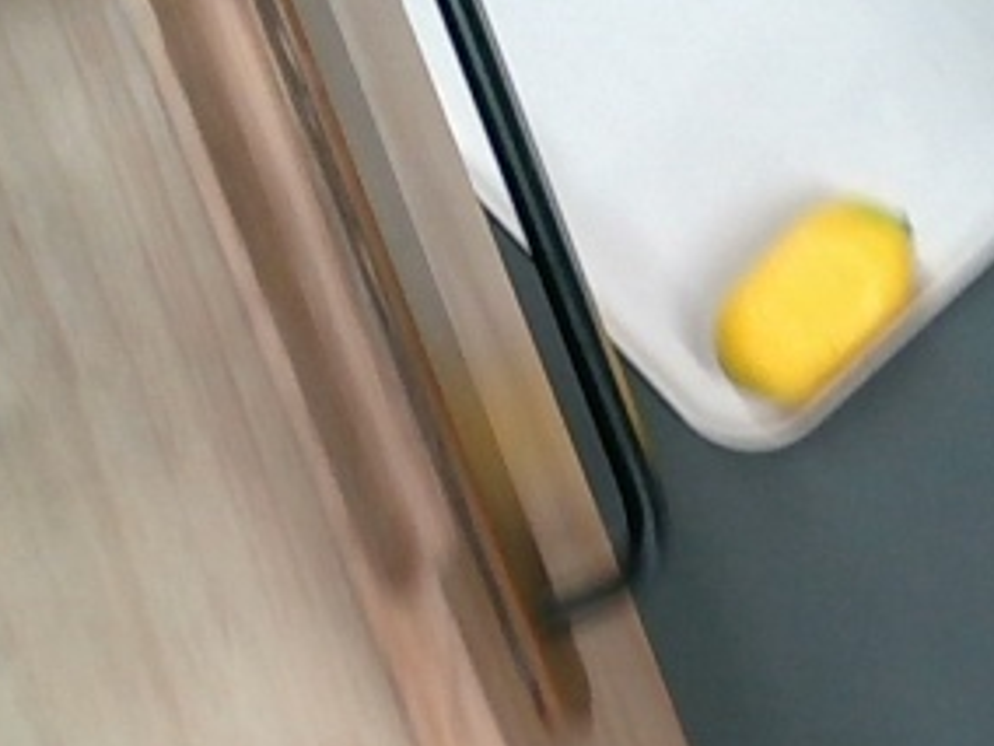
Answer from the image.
Given a maximum jaw aperture of 0.085 m, is the small yellow fruit @ (x=827, y=288) too wide to be grasped between the jaws? Answer in JSON.
=> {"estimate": false}
Must the small yellow fruit @ (x=827, y=288) go left or right to be in the horizontal centre of the picture? Answer in JSON.
=> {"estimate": "left"}
